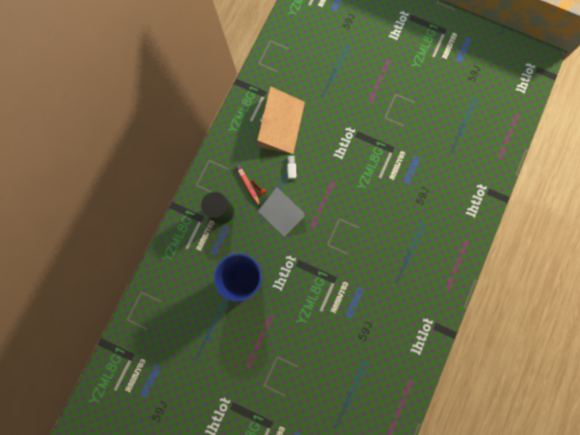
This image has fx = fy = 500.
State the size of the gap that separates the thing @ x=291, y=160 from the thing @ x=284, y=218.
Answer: 1.2 inches.
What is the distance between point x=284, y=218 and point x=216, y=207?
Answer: 5.0 inches.
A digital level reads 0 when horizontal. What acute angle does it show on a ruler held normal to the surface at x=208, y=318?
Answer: 90 deg.
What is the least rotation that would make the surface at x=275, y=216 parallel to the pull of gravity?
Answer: 56 deg.
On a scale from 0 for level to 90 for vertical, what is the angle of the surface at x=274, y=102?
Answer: 34 deg.
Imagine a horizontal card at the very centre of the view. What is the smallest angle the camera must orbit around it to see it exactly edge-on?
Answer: 81 deg.
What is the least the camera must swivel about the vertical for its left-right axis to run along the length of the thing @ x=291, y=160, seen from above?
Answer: 88 deg.
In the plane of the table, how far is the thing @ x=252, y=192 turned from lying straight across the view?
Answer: 61 deg.
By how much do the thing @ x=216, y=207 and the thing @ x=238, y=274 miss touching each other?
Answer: 3.0 inches.
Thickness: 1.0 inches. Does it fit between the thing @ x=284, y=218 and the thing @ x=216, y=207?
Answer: Yes.
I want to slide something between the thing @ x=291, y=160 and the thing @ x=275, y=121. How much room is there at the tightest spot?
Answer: 0.3 inches.
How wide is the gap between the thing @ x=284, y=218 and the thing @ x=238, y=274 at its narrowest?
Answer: 2.9 inches.
